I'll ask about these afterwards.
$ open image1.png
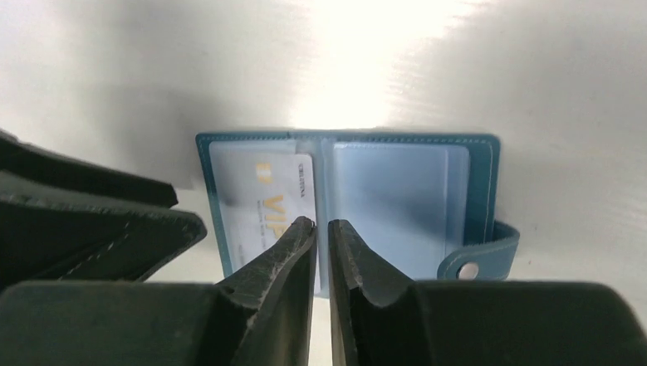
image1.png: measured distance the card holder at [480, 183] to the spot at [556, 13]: 0.07m
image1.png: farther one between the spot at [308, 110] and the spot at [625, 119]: The spot at [308, 110]
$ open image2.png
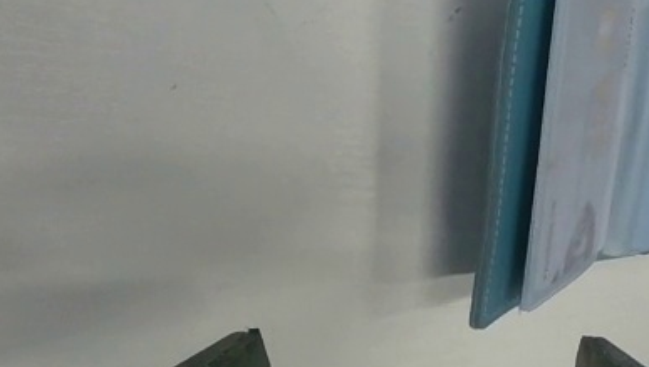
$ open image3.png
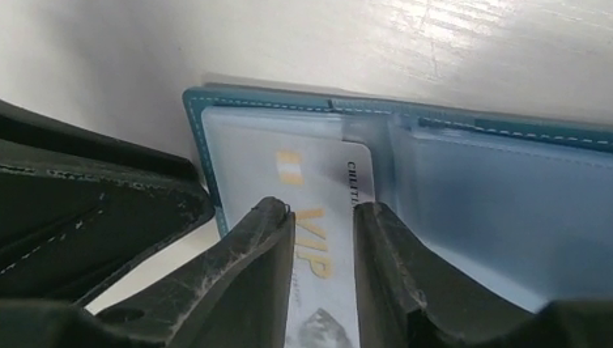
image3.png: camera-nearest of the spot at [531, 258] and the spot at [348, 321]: The spot at [531, 258]
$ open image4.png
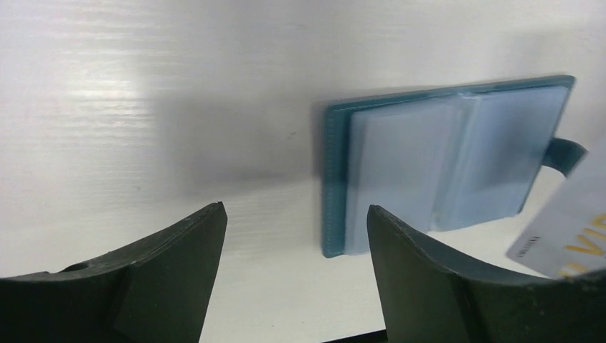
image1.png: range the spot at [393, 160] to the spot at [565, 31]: 0.08m
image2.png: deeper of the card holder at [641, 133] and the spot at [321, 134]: The card holder at [641, 133]
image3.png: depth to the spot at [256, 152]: 0.18m
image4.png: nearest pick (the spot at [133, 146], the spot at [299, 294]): The spot at [133, 146]
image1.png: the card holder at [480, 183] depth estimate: 0.16m
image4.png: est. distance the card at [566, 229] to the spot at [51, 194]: 0.24m
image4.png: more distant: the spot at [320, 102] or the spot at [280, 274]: The spot at [280, 274]
